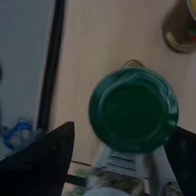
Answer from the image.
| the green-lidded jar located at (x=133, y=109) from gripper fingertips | 1.4 inches |
